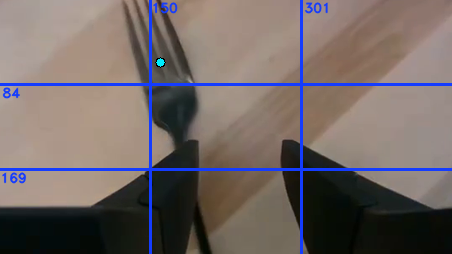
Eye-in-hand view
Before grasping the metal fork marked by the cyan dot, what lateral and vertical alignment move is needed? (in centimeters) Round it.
left 4 centimeters / up 3 centimeters

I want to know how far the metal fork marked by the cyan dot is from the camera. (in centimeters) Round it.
15 centimeters

